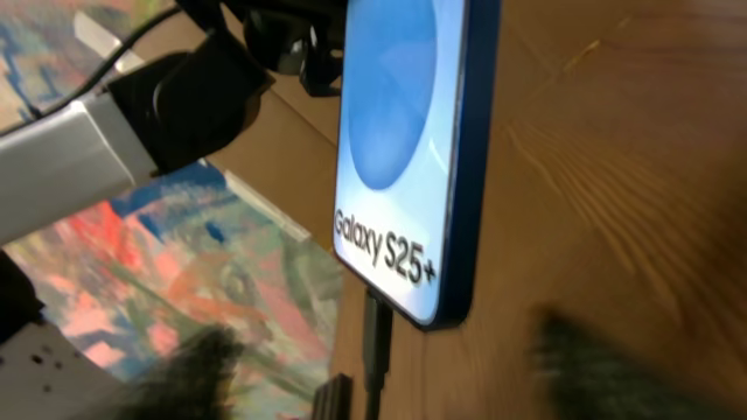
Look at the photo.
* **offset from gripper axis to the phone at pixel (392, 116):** 6 millimetres right, then 53 millimetres up
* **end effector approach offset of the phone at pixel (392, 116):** 23 millimetres
